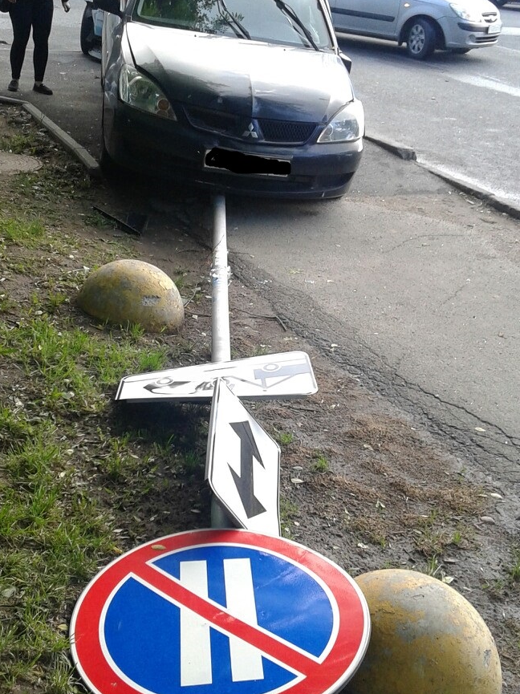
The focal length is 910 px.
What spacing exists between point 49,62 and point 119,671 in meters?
10.8

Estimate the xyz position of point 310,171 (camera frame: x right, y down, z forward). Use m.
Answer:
(0.38, -1.31, 6.86)

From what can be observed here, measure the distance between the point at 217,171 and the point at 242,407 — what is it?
330 cm

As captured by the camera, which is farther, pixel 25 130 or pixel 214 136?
pixel 25 130

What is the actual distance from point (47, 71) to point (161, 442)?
877cm

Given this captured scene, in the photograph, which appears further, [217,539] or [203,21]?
[203,21]

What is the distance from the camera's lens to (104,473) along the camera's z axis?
3596mm

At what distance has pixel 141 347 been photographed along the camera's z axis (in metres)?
4.74

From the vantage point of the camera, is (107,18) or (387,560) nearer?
(387,560)

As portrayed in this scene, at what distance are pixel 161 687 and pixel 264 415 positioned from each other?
74.4 inches

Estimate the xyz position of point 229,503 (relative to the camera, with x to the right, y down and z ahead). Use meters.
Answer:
(-0.10, 0.53, 3.08)

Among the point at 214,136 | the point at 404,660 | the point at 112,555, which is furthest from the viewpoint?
the point at 214,136

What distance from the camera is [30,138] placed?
8136 millimetres

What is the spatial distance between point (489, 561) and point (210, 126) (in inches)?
161

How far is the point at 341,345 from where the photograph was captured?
5.19m

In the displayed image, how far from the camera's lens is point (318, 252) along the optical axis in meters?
6.66

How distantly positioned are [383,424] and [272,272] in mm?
2065

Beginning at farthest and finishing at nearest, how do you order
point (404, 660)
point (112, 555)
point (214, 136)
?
point (214, 136) → point (112, 555) → point (404, 660)

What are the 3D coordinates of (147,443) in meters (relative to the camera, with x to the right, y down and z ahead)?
(-0.48, 0.41, 3.83)

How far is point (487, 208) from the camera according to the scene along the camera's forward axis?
26.5 ft

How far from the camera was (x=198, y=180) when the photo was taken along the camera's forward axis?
662 cm

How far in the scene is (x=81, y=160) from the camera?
7525mm

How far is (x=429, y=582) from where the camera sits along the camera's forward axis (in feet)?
9.46
